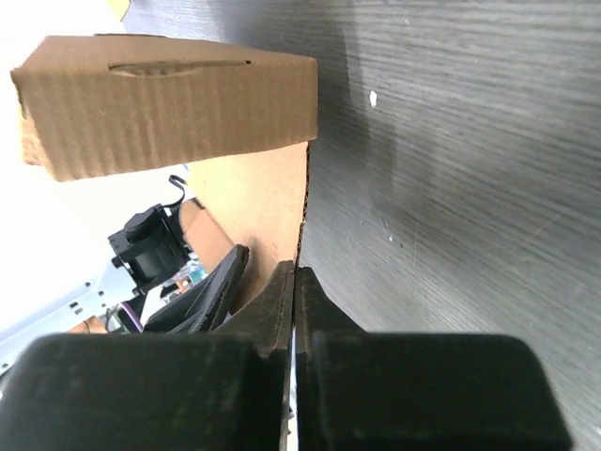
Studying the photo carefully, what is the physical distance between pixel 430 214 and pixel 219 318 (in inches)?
4.15

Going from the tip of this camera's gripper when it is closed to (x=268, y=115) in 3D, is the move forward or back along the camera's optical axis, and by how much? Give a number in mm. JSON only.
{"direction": "back", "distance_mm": 34}

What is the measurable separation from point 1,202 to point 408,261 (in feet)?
2.621

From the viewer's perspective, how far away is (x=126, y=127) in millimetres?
97

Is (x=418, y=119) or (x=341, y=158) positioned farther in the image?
(x=341, y=158)

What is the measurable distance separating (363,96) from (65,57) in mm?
93

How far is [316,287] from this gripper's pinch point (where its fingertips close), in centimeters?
3.8

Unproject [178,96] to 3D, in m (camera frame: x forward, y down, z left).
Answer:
(0.100, -0.035, 0.034)

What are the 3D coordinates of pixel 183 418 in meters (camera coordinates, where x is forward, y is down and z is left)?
(0.030, 0.016, 0.010)

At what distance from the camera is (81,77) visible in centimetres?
8.8

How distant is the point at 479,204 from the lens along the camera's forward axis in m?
0.108

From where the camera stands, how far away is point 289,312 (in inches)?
3.62

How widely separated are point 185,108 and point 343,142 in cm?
7.6

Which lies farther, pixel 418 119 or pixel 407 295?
pixel 407 295

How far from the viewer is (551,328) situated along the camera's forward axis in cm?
10.6

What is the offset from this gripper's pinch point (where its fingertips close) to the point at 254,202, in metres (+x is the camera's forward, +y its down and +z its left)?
(0.038, -0.029, 0.021)

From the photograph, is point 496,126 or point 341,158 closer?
point 496,126

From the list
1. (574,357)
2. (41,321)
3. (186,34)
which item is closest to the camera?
(574,357)

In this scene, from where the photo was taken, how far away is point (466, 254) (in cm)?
12.3

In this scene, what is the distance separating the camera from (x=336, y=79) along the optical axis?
141 millimetres

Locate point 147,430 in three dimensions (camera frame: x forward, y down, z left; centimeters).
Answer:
(2.9, 1.7, 1.2)

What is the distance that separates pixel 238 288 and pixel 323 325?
12.7 cm

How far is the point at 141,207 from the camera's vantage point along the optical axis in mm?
783

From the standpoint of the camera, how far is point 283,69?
11.2cm

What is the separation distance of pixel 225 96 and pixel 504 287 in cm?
10.3

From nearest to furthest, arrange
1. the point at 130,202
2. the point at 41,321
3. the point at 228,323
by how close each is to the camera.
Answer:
the point at 228,323 < the point at 41,321 < the point at 130,202

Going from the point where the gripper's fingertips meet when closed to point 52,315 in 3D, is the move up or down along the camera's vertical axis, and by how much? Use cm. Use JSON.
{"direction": "down", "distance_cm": 8.1}
